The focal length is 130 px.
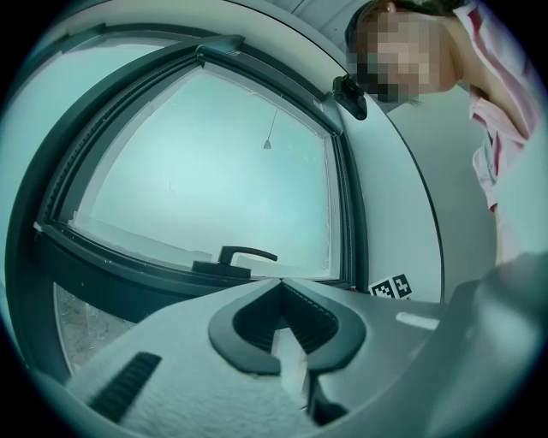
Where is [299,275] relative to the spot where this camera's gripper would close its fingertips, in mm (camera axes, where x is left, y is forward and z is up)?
(-62, 266, -126)

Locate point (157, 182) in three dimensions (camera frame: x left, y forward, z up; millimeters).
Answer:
(269, 229, 78)

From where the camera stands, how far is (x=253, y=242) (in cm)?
32.2

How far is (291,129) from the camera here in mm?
532

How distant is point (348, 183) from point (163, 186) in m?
0.65

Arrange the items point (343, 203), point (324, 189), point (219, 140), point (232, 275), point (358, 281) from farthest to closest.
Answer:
point (324, 189) > point (343, 203) > point (358, 281) > point (219, 140) > point (232, 275)

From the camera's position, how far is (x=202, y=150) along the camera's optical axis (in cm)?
30.1

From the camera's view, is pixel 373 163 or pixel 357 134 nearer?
pixel 373 163

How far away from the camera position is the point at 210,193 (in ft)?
0.95

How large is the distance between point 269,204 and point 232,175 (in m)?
0.13

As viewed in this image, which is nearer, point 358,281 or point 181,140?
point 181,140

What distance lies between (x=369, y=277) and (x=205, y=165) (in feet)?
2.11

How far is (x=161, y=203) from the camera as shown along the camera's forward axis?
22.7 centimetres

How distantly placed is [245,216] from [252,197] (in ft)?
0.19

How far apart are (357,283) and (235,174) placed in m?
0.53

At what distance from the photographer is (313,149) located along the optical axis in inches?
23.27

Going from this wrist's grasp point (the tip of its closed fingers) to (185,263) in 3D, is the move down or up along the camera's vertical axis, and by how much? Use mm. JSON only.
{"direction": "down", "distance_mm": 42}

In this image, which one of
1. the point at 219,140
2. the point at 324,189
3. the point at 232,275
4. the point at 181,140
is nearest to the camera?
the point at 232,275

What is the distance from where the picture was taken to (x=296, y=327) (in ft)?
0.28

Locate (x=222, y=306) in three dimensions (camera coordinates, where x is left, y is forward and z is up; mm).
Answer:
(31, 62, -52)

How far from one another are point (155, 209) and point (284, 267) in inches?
13.91

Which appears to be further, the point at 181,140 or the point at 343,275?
the point at 343,275

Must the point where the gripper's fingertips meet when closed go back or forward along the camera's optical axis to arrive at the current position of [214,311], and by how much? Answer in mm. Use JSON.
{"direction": "back", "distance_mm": 53}

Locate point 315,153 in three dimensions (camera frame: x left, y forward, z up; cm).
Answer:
(-19.2, 58.7, 31.2)

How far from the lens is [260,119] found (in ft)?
1.46

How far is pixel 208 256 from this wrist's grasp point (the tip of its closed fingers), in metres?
0.22

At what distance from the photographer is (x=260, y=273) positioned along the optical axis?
0.31 metres
